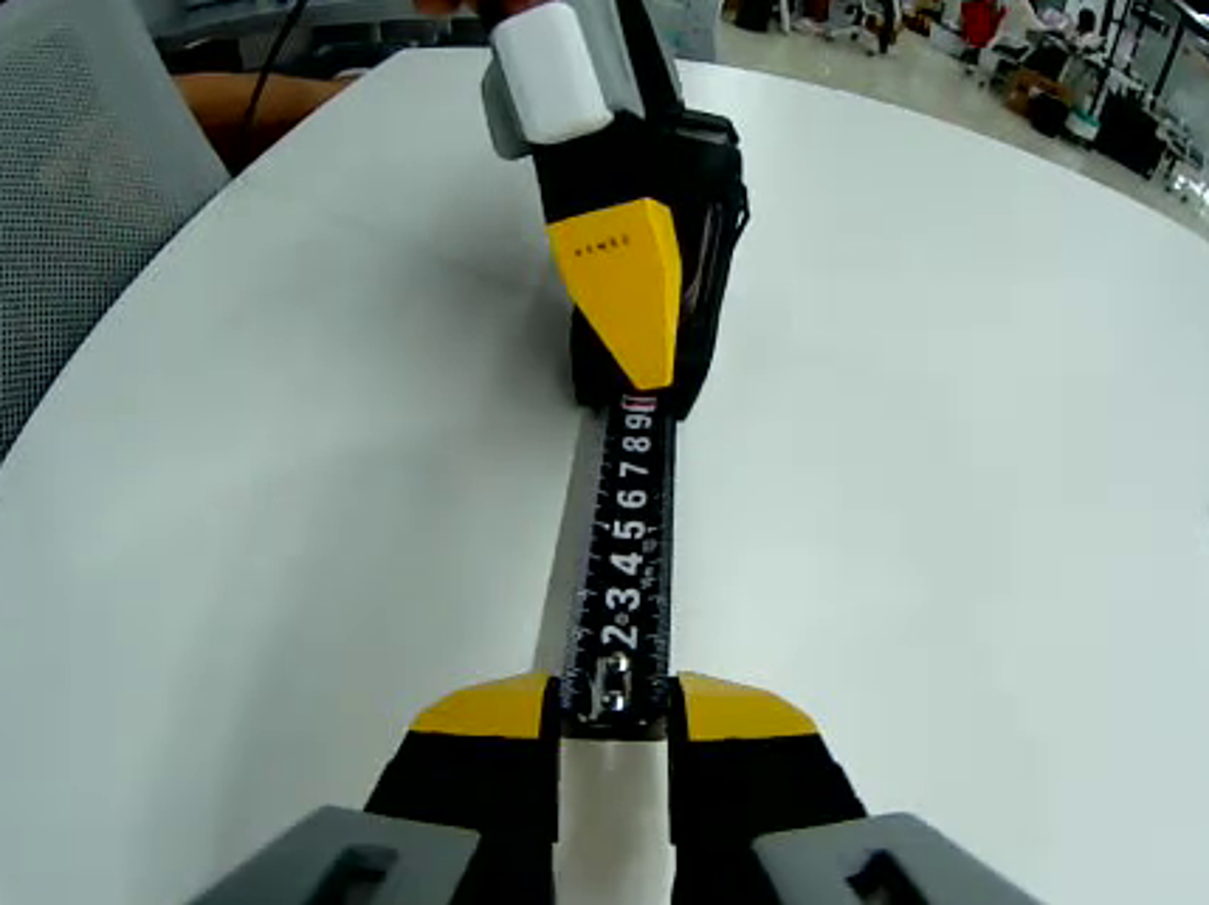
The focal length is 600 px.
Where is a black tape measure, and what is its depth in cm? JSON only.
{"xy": [615, 678], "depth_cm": 11.9}
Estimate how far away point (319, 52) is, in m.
1.474
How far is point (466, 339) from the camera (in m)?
0.221
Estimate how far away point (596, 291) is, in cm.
15.4
